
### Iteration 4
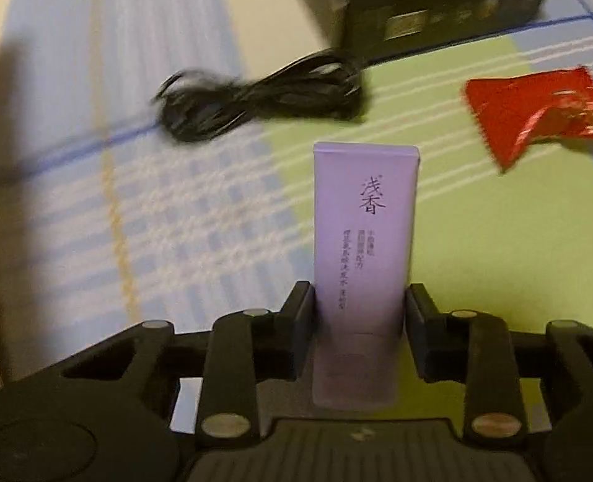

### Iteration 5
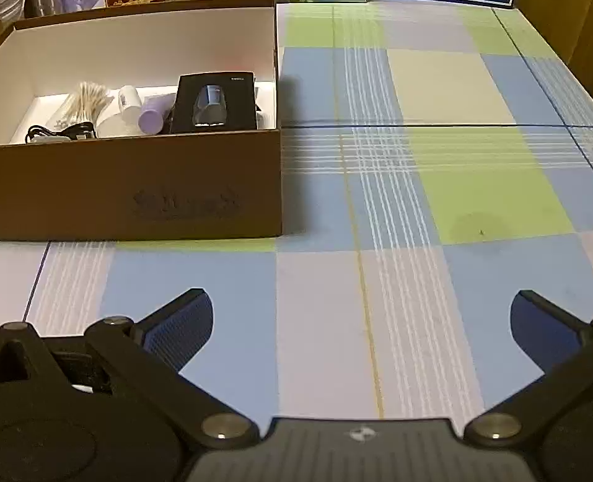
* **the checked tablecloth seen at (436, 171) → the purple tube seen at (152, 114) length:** 29.8 cm
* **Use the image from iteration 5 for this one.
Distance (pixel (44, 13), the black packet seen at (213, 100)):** 155.2 cm
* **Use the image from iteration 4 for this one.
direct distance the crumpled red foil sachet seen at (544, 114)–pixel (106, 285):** 20.0 cm
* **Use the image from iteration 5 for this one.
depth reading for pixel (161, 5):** 45.9 cm
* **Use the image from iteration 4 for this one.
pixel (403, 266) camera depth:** 12.9 cm
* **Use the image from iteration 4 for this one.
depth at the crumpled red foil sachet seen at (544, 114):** 17.2 cm
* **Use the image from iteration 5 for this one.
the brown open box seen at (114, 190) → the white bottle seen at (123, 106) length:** 18.0 cm
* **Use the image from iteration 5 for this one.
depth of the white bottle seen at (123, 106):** 48.4 cm
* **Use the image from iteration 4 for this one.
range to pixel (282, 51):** 21.5 cm
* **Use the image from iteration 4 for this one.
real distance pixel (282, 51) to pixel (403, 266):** 13.8 cm
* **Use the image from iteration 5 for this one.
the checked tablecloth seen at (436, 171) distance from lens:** 45.9 cm
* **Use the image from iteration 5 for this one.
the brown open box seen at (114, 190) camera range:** 35.0 cm
